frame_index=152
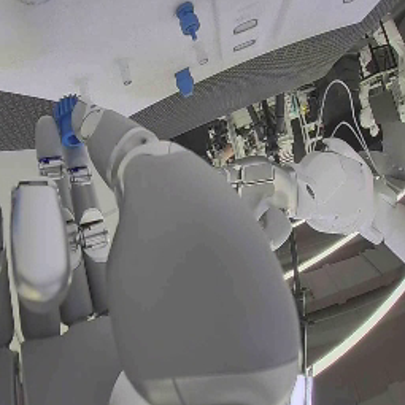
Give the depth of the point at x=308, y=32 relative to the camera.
230 millimetres.
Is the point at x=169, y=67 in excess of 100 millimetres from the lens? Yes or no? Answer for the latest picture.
Yes.
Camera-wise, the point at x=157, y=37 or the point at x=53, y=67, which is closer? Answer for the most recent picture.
The point at x=53, y=67.
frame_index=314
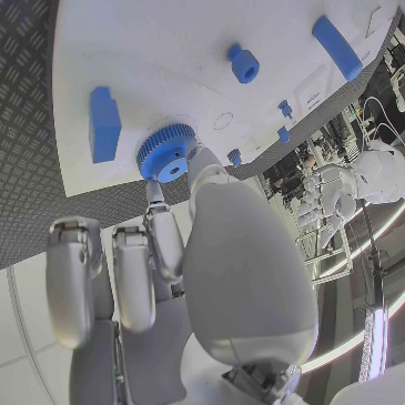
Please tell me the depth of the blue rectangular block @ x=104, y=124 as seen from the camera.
51 millimetres.
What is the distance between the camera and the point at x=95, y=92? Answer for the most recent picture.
54 millimetres.
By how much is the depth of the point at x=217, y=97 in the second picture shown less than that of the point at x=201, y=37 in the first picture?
66 millimetres.
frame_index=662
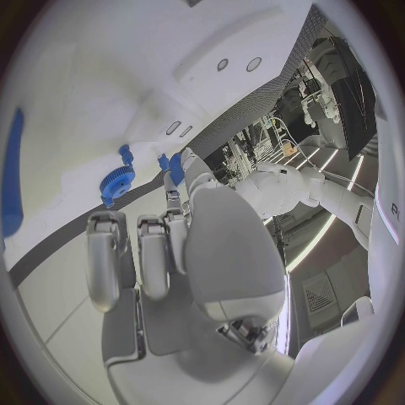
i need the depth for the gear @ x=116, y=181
139 millimetres.
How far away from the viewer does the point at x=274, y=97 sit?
285 millimetres.
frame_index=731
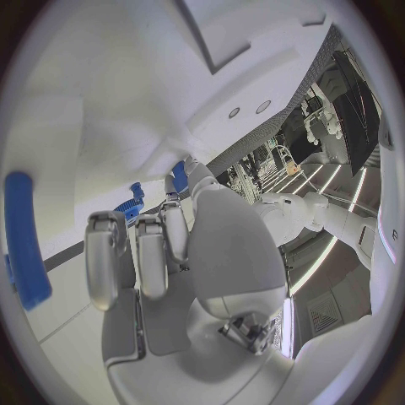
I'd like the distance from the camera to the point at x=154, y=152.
93 millimetres.
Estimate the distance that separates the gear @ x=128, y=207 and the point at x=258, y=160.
734 millimetres.
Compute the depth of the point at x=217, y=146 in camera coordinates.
164 millimetres.
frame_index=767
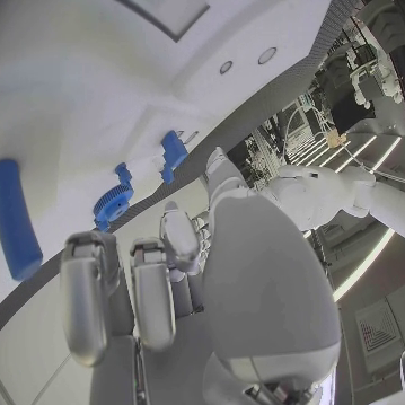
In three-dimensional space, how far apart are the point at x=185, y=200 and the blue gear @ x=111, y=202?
1093 millimetres.
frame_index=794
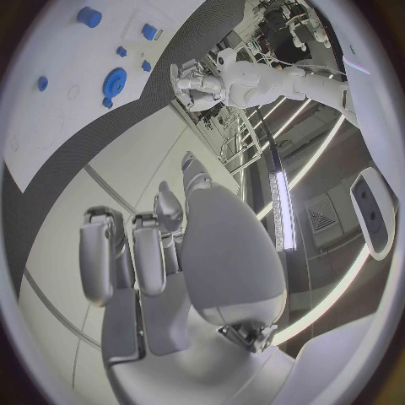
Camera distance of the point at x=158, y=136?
1056 millimetres.
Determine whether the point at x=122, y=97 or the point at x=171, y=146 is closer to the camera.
The point at x=122, y=97.
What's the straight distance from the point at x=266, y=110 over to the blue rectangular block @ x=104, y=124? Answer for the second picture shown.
181 millimetres.
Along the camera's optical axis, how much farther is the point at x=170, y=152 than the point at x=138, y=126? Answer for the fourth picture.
49 millimetres.
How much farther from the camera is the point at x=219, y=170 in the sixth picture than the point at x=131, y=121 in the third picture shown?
1277 millimetres.
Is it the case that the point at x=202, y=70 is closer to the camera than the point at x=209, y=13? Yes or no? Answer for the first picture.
No.
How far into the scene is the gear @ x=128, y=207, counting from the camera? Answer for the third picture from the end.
147 millimetres.
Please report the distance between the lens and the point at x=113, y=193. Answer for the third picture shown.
141 millimetres.
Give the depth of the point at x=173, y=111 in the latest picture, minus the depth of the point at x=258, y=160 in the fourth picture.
481 millimetres.
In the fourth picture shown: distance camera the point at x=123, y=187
108 millimetres.
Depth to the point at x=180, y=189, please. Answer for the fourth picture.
136 millimetres.
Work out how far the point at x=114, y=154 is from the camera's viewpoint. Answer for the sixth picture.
772 millimetres.
